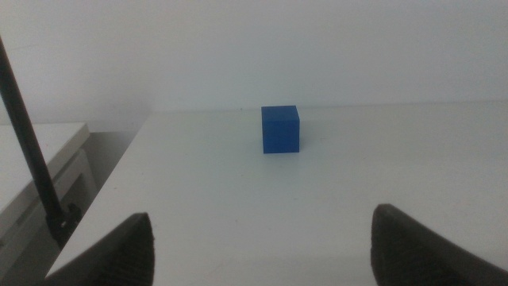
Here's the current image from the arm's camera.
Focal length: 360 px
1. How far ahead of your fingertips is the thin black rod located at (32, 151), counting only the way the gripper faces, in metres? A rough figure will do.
0.33m
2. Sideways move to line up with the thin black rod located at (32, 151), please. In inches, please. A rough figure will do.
left 11in
